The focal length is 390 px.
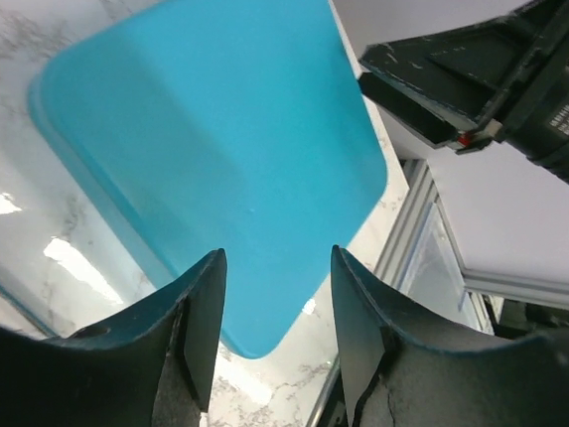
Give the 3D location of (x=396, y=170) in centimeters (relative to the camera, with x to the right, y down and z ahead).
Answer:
(14.2, -5.5, 49.2)

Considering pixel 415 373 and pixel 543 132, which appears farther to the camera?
pixel 543 132

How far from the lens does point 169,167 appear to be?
0.179 m

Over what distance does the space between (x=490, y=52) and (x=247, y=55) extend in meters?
0.140

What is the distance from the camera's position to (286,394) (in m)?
0.353

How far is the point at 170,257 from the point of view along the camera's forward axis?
7.16 inches

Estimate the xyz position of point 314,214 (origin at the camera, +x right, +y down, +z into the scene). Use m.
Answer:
(0.019, 0.001, 0.248)

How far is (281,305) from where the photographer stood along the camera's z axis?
23.0 cm

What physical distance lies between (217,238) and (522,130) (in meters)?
0.203

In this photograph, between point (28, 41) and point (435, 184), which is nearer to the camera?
point (28, 41)

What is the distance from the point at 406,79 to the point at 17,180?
21.8 cm

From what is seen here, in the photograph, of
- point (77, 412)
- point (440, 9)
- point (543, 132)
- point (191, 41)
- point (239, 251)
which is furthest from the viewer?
point (440, 9)

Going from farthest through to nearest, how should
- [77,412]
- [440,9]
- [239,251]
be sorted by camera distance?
[440,9], [239,251], [77,412]

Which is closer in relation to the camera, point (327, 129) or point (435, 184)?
point (327, 129)

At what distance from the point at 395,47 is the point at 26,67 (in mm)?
201

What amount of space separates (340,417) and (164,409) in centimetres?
38.4

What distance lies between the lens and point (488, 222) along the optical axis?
2.005ft

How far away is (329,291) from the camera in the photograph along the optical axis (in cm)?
39.4

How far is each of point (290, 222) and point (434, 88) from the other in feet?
0.383

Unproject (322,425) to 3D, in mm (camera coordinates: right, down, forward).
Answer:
(38, 212, 388)

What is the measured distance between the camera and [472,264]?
0.710 meters

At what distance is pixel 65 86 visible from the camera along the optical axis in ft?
0.484

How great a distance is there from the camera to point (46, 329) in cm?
19.9
